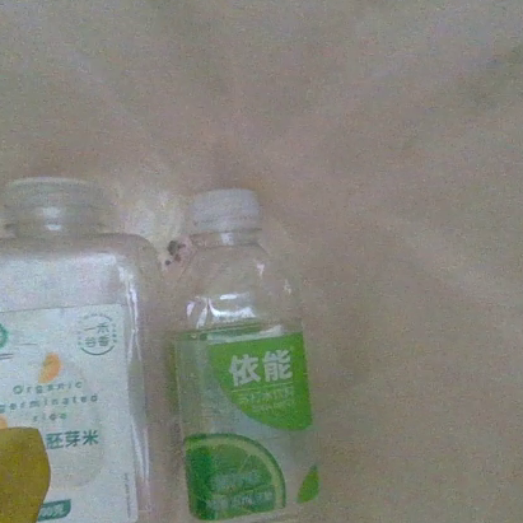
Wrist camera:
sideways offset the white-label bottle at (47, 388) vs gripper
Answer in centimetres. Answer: Left: 9.4 cm
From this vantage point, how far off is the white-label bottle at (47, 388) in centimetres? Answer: About 19.3 cm
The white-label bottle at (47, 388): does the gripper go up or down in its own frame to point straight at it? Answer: Down
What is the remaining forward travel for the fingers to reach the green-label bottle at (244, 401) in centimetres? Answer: About 9.2 cm
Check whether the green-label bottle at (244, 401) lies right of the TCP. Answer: No
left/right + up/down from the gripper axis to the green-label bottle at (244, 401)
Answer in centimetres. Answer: Left: 1.8 cm, down: 7.0 cm
